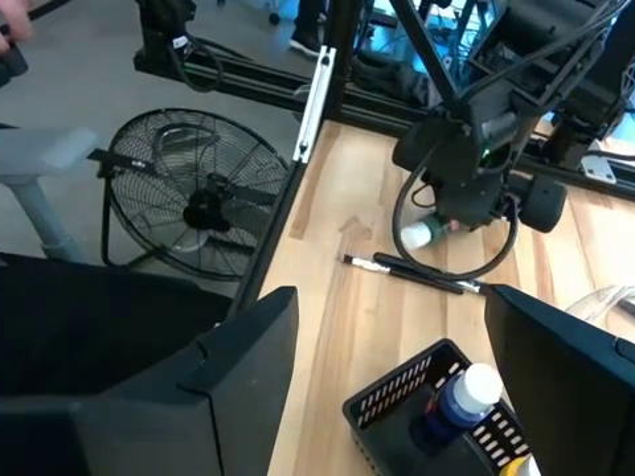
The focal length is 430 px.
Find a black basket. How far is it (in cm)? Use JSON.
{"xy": [380, 411], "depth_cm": 34.8}
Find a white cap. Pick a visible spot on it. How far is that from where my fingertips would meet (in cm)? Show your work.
Where the fingertips would meet: pixel (405, 309), depth ~ 10.9 cm
White cap: pixel (479, 388), depth ~ 28.1 cm
Ahead = object depth - fingertip depth = 28.1 - 10.9 = 17.2 cm
Right of the fingertips ~ 6.5 cm
Down from the fingertips ~ 8.1 cm
Straight-line distance = sqrt(ahead**2 + right**2 + down**2) = sqrt(17.2**2 + 6.5**2 + 8.1**2) = 20.1 cm
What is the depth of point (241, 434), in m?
0.069
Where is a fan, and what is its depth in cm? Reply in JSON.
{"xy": [192, 209], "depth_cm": 114.3}
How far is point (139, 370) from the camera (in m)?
0.499
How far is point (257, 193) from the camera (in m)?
1.142
